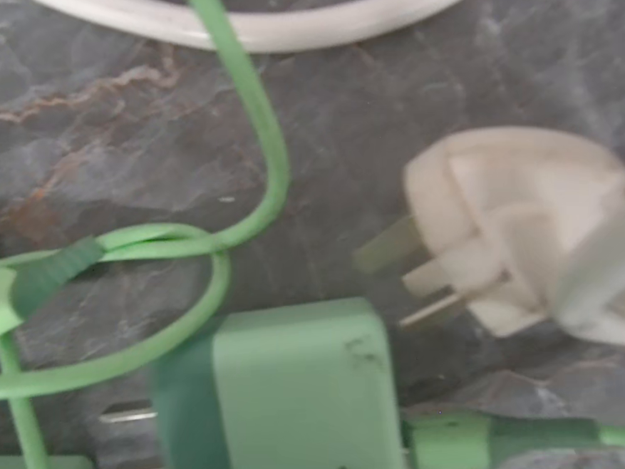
closest to cam between the point at (265, 279) and the green plug located at (288, 425)?
green plug located at (288, 425)
Let me know the depth of the point at (220, 422). Measure in millimetres.
90
What's the depth to the point at (492, 76), in millimetres?
104
At what distance from the camera does the point at (296, 169) appear, in millimetres?
108
I want to know how far the point at (44, 419) is from the camera. Measure in millimetres.
115
